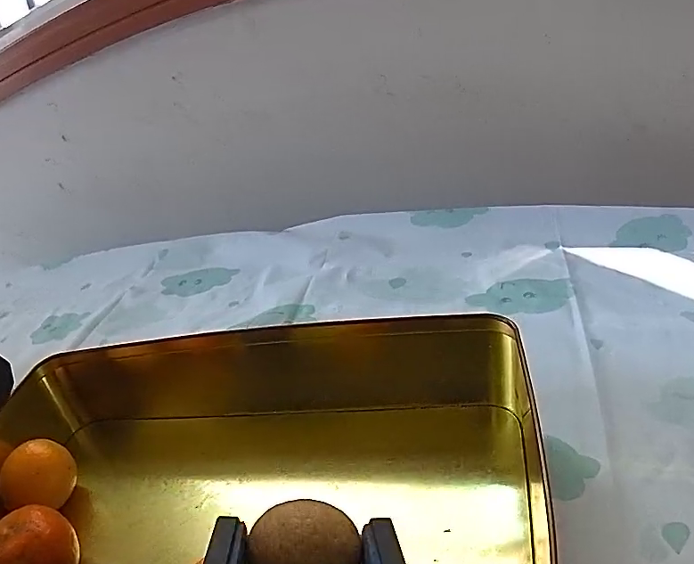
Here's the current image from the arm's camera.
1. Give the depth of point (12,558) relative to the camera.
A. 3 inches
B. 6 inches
B
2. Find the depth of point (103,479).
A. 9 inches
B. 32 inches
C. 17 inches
A
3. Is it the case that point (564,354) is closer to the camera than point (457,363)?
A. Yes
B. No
B
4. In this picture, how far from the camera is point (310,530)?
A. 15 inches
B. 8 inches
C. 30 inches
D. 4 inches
D
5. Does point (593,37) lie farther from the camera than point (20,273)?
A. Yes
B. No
B
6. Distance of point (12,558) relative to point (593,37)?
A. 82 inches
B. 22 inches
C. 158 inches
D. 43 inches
B
